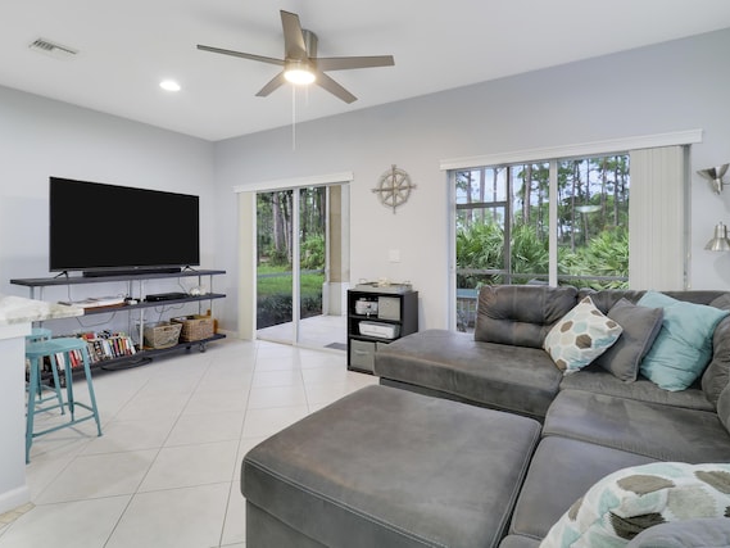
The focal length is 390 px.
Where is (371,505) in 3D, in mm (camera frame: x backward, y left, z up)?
(-1106, -18, -652)

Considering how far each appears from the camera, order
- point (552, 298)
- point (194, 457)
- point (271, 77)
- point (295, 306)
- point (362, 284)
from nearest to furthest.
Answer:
1. point (194, 457)
2. point (552, 298)
3. point (271, 77)
4. point (362, 284)
5. point (295, 306)

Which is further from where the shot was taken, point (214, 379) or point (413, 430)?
point (214, 379)

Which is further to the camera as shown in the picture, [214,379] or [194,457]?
[214,379]

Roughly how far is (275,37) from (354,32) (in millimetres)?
591

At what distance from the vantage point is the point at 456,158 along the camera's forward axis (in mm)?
3756

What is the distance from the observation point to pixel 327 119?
14.9 ft

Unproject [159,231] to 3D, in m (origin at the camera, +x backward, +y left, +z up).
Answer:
(-4.44, 2.33, 0.48)

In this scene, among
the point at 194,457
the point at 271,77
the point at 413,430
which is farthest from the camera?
the point at 271,77

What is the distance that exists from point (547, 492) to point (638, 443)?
0.57 meters

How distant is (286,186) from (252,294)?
1523 mm

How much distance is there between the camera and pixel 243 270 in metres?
5.34

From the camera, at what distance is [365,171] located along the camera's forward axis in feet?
14.1

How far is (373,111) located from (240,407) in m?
3.21

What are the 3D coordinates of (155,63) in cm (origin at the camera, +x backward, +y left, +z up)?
(-322, 172, 173)

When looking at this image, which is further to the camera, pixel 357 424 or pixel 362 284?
pixel 362 284

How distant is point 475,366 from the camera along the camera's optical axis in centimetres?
240

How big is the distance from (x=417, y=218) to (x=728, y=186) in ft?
7.74

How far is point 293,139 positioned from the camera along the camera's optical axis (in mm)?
4819

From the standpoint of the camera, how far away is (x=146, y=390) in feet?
11.2

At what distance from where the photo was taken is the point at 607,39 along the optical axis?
9.42 ft

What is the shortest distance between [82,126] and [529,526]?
517 cm

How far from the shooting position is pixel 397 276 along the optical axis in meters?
4.13
